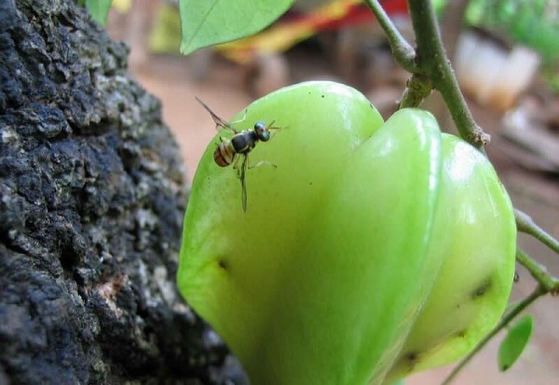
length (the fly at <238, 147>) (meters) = 0.016
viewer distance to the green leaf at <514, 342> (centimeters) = 14.2
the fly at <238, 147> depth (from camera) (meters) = 0.124
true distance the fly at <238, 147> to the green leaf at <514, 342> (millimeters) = 51
